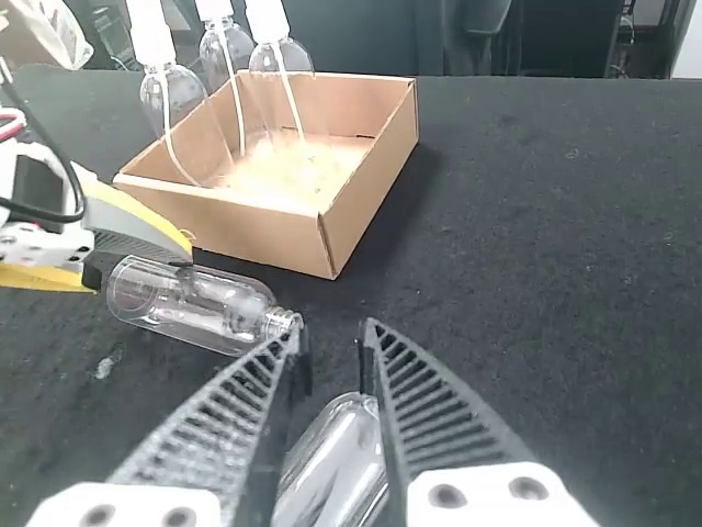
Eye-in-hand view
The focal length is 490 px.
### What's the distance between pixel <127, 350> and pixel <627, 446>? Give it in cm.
approx 24.3 cm

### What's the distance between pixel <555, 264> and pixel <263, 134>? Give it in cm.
approx 23.4 cm

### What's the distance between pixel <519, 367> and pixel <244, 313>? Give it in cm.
approx 13.0 cm

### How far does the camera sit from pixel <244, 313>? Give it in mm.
About 235 mm from the camera.

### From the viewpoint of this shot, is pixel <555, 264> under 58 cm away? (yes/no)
yes

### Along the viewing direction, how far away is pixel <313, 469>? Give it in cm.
I'd estimate 20.1 cm.

